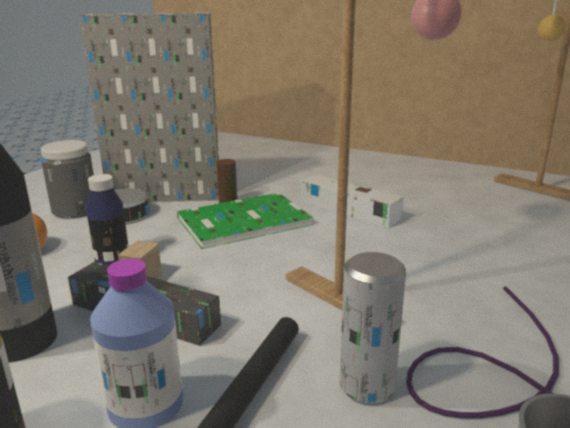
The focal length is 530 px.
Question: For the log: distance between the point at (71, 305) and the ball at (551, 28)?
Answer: 0.802m

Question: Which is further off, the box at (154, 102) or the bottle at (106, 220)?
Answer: The box

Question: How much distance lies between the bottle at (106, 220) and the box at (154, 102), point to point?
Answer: 0.273m

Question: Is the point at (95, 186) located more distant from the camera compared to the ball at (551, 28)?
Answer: No

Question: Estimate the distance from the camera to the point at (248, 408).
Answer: 0.483m

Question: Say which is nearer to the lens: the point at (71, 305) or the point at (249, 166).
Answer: The point at (71, 305)

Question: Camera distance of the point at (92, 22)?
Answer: 0.830m

